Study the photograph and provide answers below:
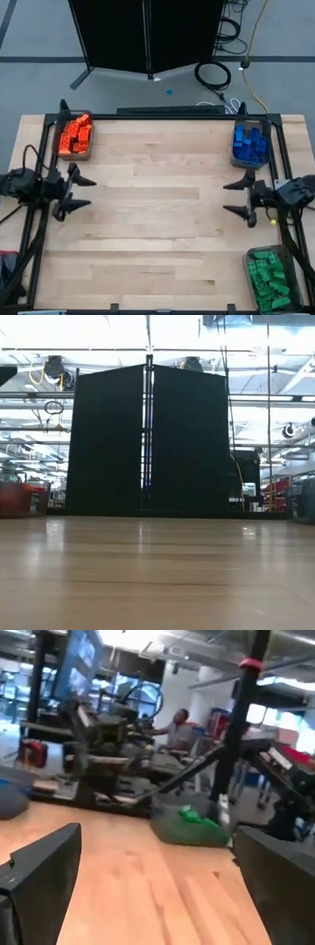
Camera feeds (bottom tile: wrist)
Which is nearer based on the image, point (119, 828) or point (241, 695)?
point (119, 828)

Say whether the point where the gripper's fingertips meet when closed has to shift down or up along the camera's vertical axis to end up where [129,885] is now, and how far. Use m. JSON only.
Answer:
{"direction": "down", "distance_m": 0.133}

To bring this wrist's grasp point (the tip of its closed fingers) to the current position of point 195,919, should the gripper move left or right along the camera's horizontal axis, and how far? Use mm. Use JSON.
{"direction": "right", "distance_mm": 51}

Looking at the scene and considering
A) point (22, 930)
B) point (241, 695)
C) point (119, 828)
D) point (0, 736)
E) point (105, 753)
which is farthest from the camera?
point (0, 736)

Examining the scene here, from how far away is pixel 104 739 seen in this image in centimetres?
58.2

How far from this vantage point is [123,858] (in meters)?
0.52

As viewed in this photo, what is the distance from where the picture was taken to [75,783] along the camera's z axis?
2.896ft

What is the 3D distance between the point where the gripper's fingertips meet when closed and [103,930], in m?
0.28

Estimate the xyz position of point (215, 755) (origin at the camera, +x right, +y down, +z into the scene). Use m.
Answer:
(0.163, -0.090, 0.818)

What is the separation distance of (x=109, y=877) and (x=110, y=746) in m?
0.26

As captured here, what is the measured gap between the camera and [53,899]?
7.7cm

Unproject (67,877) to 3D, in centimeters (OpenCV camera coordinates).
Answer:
(-2.8, 2.8, 8.7)

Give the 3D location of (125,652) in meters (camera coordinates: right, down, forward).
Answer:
(-0.548, -2.292, 4.782)

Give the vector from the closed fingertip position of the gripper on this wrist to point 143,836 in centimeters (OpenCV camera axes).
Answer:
(-3.4, 9.1, 52.9)

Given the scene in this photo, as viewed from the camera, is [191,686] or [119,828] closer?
[119,828]

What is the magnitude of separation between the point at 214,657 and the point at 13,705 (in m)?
3.54

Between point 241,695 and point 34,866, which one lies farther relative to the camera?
point 241,695

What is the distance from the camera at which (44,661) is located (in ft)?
3.93

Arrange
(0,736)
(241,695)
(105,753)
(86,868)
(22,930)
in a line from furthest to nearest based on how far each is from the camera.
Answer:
(0,736) → (241,695) → (105,753) → (86,868) → (22,930)

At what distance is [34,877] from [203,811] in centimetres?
77.8

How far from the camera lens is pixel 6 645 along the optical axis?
14.223ft

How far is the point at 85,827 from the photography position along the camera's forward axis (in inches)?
24.09

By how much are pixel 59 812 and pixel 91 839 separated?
0.535 ft

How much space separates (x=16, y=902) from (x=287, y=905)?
0.233ft

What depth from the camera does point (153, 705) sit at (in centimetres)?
510.9

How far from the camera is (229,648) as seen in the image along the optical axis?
16.317 feet

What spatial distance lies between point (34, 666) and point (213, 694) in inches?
174.23
